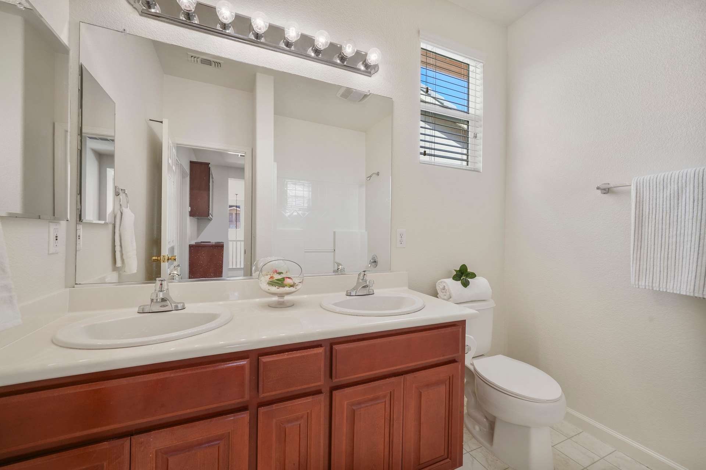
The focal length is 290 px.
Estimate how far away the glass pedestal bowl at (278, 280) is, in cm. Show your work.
Edges: (280, 258), (280, 307)
True size ≈ 22.8 cm
Size in pixels = 307 − 258 = 49 px
Depth = focal length × true size ÷ size in pixels = 290 × 22.8 ÷ 49 = 134.9 cm
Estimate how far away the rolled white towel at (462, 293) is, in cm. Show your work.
Edges: (437, 292), (491, 288)
True size ≈ 34.2 cm
Size in pixels = √((491 − 437)² + (292 − 288)²) = 54 px
Depth = focal length × true size ÷ size in pixels = 290 × 34.2 ÷ 54 = 183.7 cm
